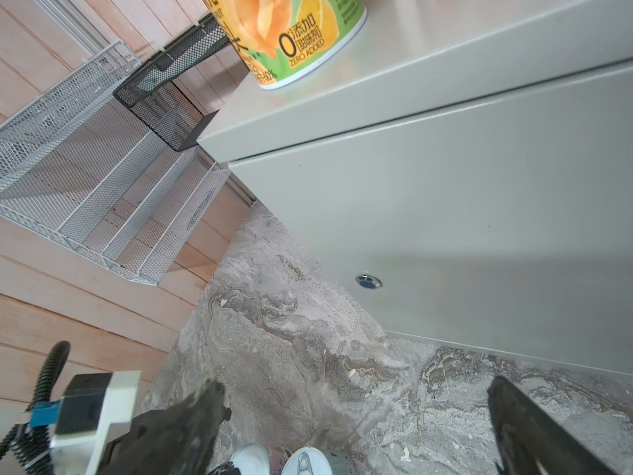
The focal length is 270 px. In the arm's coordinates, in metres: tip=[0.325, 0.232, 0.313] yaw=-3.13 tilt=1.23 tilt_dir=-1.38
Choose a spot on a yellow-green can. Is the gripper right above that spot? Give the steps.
Yellow-green can: pixel (294, 38)
Spot straight below the gripper: (474, 457)
Error right in the image ~ 0.007 m, ignoring height (the point only appears left of the landing spot because of the viewpoint)
Error up in the image ~ 0.128 m
Image right, in the arm's axes = (cos(yaw), sin(yaw)) = (cos(-3.13), sin(-3.13)) = (-1.000, -0.012)
Image up, in the arm's axes = (-sin(yaw), cos(yaw)) = (0.012, -1.000)
Move = error right * image right + error up * image up = 0.007 * (-1.000, -0.012) + 0.128 * (0.012, -1.000) = (-0.005, -0.128) m
New position = tip + move = (0.325, 0.232) + (-0.005, -0.128) = (0.320, 0.104) m
Length of the move = sqrt((-0.005)**2 + (-0.128)**2) = 0.128 m
Lined up (within 0.02 m)? 0.128 >= 0.02, so no
